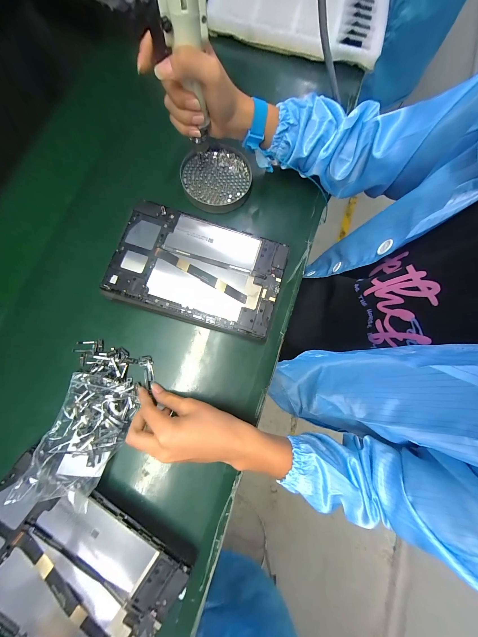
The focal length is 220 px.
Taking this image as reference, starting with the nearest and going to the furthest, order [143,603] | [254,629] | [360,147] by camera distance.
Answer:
[143,603]
[360,147]
[254,629]

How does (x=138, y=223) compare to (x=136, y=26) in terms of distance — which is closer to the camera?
(x=138, y=223)

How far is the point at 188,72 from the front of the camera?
0.224m

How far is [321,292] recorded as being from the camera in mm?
413

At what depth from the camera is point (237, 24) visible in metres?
0.422

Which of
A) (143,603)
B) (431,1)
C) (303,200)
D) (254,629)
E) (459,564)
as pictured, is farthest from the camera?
(431,1)

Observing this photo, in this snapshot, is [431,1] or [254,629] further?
[431,1]

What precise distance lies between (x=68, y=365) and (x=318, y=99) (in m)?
0.562

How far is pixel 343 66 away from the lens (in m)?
0.446

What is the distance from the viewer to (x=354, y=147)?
13.37 inches

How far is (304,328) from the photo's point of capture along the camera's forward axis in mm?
410

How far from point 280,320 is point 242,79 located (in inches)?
21.12

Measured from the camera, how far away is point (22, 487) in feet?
0.772

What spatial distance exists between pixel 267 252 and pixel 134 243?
7.64 inches

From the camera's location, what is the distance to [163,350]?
0.454 meters

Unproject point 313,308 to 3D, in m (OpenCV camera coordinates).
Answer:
(0.140, -0.019, 0.418)

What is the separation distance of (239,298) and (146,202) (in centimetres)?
20.1

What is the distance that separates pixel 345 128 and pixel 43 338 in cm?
55.5

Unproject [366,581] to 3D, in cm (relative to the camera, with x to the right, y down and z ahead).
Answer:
(59.2, 122.0, 103.6)

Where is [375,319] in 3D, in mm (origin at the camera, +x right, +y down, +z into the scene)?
(163, 1, 266)

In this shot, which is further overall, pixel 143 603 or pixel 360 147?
pixel 360 147

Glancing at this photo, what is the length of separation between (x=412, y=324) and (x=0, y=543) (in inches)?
19.56

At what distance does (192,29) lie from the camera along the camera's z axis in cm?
21.0
